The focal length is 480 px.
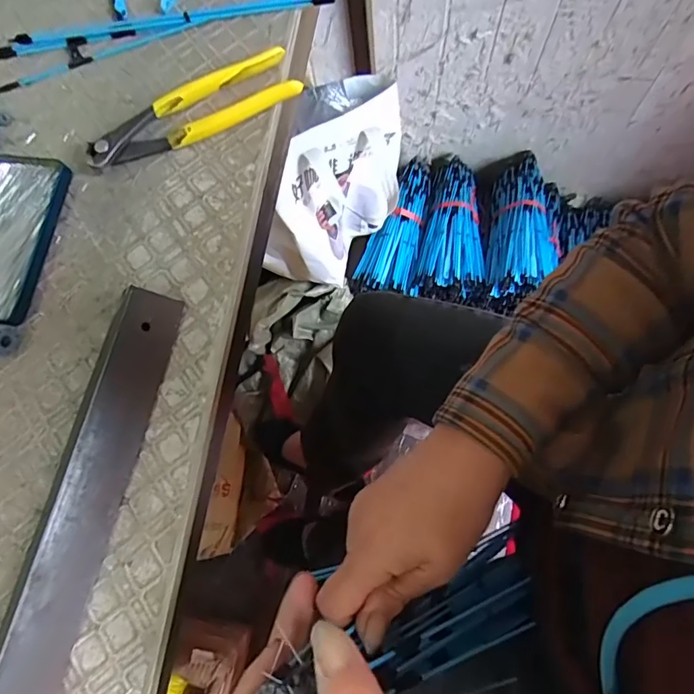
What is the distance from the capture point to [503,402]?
0.864ft

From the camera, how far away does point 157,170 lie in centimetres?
36.5

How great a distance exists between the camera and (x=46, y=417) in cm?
32.4

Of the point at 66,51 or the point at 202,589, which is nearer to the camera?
the point at 66,51

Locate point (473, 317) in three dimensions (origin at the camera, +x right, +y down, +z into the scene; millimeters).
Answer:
(135, -32, 510)

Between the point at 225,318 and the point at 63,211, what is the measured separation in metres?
0.157

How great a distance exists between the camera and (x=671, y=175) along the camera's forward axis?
89.6 centimetres

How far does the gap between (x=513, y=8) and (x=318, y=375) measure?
2.185ft

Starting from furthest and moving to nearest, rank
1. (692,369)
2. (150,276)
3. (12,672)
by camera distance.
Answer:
1. (150,276)
2. (12,672)
3. (692,369)

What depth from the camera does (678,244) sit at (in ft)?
0.849

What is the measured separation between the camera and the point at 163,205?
356 mm

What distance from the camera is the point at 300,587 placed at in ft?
0.839

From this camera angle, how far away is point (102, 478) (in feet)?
0.968

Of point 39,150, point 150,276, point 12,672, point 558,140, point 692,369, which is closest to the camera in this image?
point 692,369

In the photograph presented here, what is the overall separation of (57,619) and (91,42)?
0.426 meters

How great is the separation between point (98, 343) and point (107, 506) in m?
0.110

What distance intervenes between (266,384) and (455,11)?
0.728 metres

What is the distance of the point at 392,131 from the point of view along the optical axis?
0.718 m

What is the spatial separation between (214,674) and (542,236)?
37.42 inches

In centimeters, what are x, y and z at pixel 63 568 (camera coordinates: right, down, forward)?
(-16.5, 12.9, 28.2)

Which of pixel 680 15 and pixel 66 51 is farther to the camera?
pixel 680 15

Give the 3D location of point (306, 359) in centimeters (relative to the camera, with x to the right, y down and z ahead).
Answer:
(-8.2, 2.5, 98.7)

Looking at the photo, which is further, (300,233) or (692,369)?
(300,233)
